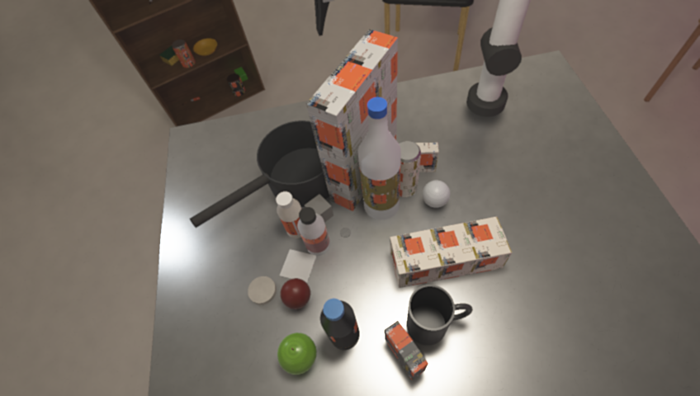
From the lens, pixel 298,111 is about one hundred two centimetres away.
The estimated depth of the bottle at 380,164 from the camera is sixty-seven centimetres.
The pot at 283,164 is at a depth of ninety-three centimetres.
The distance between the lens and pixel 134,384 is one hundred fifty-two centimetres.
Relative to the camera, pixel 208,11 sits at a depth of two hundred five centimetres.
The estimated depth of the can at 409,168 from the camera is seventy-seven centimetres.
